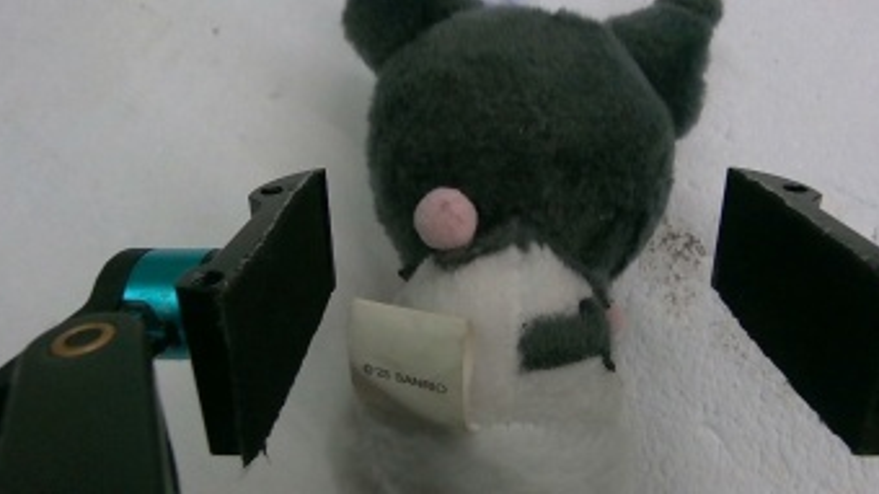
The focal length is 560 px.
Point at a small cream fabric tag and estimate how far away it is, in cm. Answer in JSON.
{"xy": [409, 347], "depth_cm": 7.2}
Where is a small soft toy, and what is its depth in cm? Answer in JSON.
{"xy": [536, 107], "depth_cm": 9.5}
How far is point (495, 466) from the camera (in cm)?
7.5
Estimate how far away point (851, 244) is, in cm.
7.2
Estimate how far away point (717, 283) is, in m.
0.12
